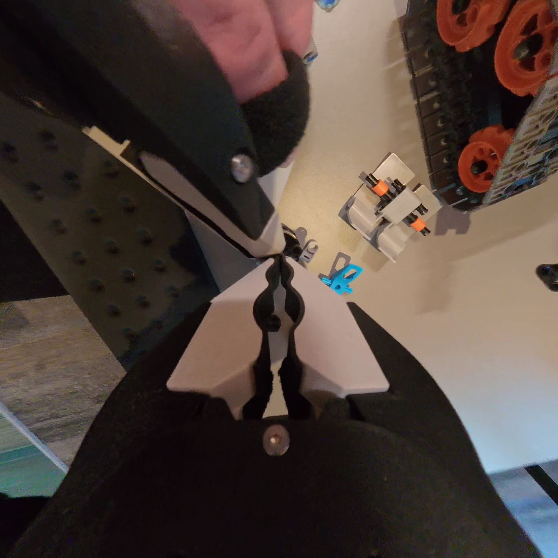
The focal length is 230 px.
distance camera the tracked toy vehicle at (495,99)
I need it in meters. 0.147
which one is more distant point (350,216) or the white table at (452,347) white table at (452,347)
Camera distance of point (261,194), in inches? 3.0
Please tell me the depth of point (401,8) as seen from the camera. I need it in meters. 0.133
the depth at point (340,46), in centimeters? 13.9
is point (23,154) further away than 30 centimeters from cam no
